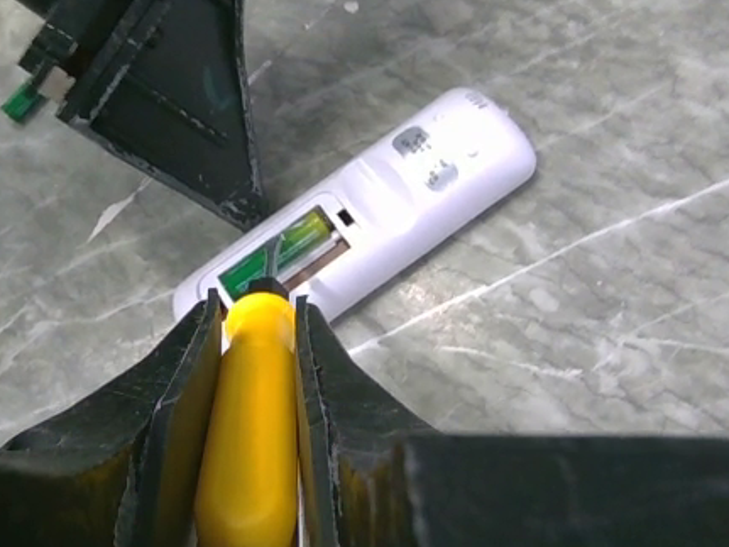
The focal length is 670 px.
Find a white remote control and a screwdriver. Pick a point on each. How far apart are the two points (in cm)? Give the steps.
White remote control: at (459, 156), depth: about 23.2 cm
Screwdriver: at (247, 485), depth: about 9.8 cm
Gap across the image: about 9.3 cm
Depth gap = 23.2 - 9.8 = 13.4 cm
Straight-line distance = sqrt(gap across the image^2 + depth gap^2) = sqrt(9.3^2 + 13.4^2) = 16.3 cm
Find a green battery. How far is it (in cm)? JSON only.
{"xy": [312, 231], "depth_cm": 23.8}
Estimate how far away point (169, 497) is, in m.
0.091
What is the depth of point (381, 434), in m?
0.078
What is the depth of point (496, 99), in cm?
25.9
